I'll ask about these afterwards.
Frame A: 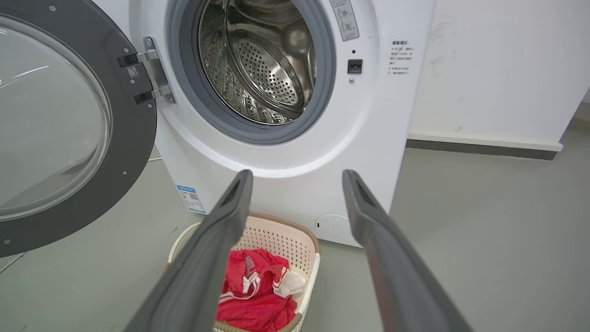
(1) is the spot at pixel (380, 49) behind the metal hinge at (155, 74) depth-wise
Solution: no
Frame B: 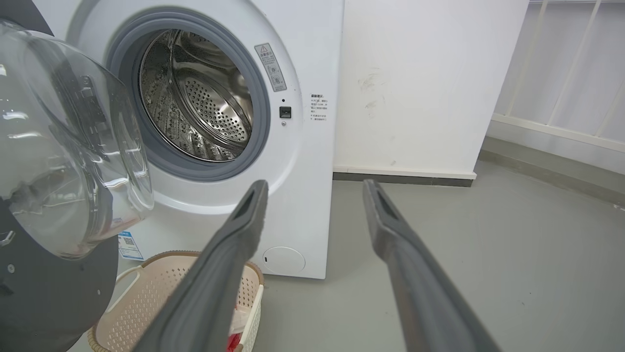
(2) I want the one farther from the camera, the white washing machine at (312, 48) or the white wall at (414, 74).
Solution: the white wall
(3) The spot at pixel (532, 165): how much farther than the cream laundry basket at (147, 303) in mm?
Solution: 682 millimeters
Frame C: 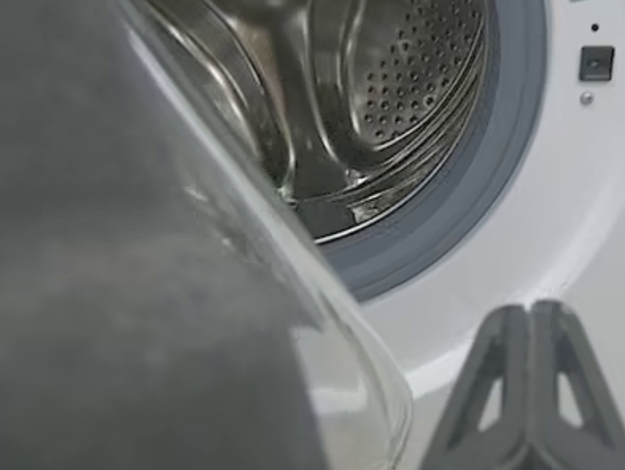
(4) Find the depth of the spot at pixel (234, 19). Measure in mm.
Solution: 832 millimeters
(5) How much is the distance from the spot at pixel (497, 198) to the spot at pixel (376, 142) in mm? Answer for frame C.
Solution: 406 millimeters
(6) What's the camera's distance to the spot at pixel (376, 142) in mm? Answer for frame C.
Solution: 908 millimeters
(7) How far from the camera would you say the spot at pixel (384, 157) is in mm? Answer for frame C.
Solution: 913 millimeters
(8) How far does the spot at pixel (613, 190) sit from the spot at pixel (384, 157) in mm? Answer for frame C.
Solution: 434 millimeters
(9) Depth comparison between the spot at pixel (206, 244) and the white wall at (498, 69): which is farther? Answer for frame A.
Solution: the white wall at (498, 69)
